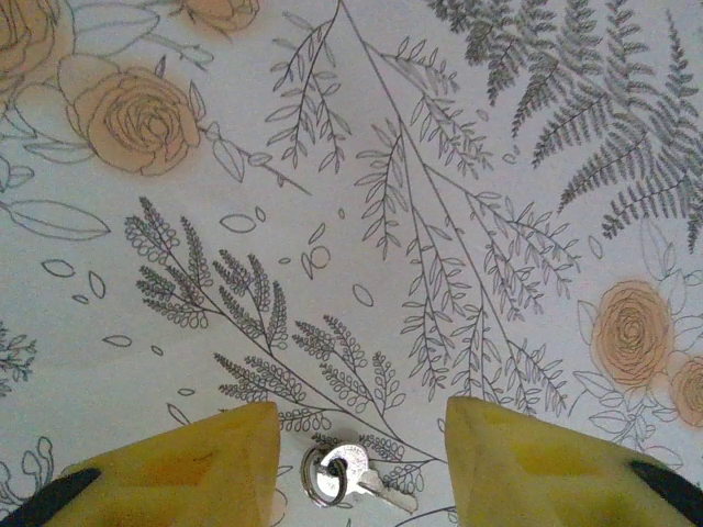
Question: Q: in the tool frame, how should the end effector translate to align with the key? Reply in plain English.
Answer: Aligning the claw with the key in the gripper's frame takes 0.0 in right and 1.4 in down.

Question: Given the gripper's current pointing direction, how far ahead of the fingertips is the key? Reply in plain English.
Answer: Depth-wise, along the approach, the key lies in front of the fingers by 0.5 in.

